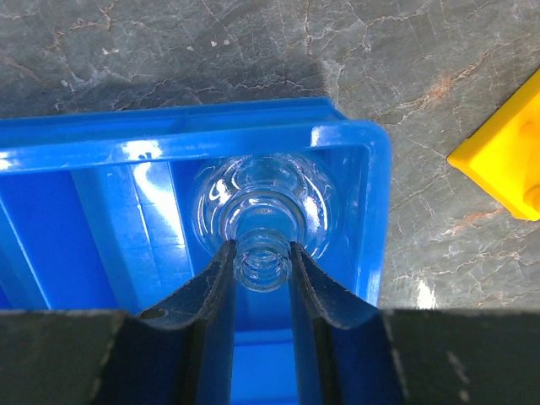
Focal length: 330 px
farther from camera: the point at (510, 252) or the point at (227, 385)?
=> Of the two, the point at (510, 252) and the point at (227, 385), the farther is the point at (510, 252).
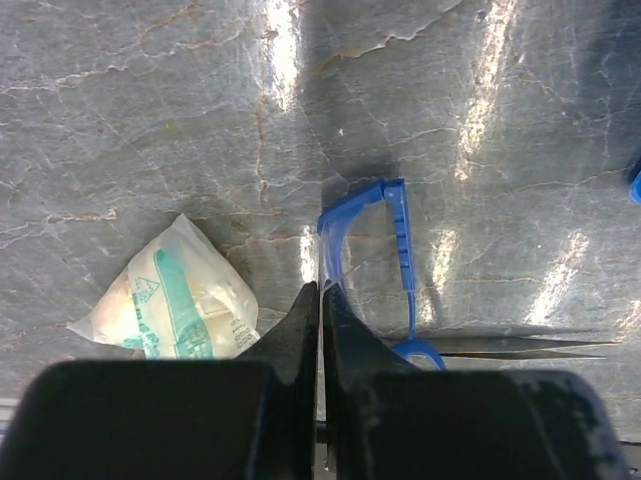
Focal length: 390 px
farther from camera: the point at (298, 120) or the point at (463, 284)?
=> Of the two, the point at (298, 120) and the point at (463, 284), the farther is the point at (463, 284).
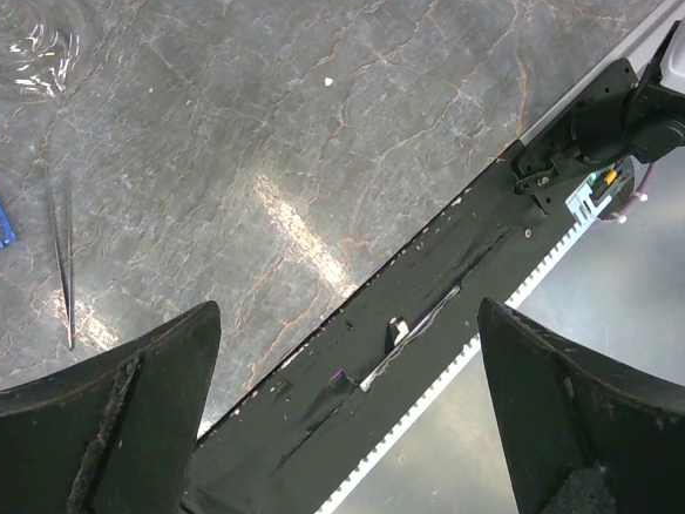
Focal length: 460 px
farther from camera: the point at (296, 464) or the point at (509, 9)?
=> Of the two, the point at (296, 464) and the point at (509, 9), the farther is the point at (509, 9).
